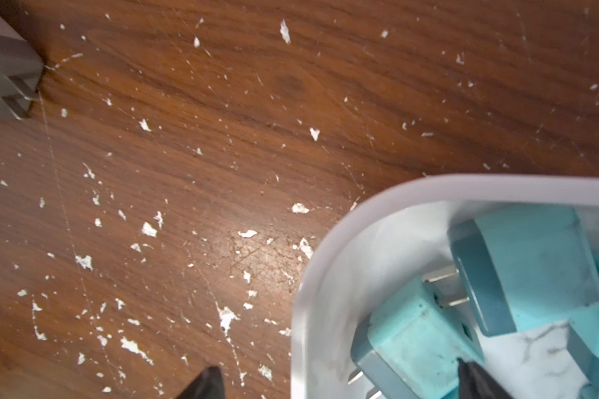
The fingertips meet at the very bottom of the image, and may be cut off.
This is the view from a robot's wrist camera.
| range to the white storage box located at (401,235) (cm) | 15.1 |
| left or right from the jaws to the white storage box | right |
